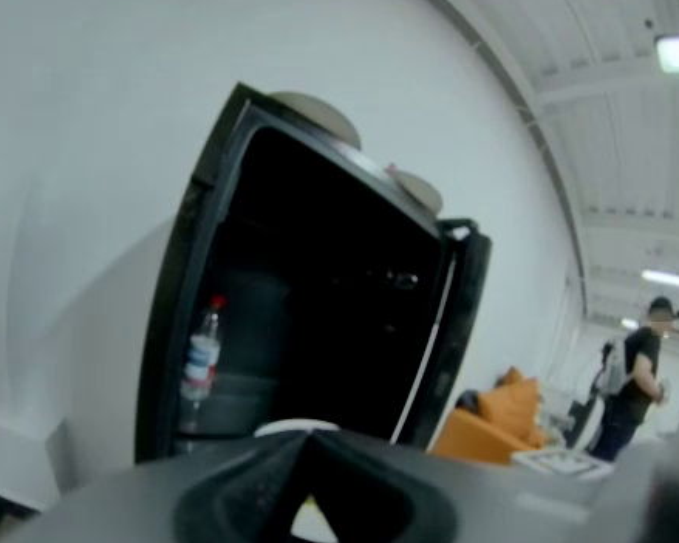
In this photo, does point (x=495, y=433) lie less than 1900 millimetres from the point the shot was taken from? yes
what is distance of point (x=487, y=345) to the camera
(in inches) 47.5 inches
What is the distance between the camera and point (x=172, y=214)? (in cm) 44.4 centimetres
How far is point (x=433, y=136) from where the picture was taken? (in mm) 898 millimetres
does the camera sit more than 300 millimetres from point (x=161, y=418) no
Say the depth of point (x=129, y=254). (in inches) 15.5 inches
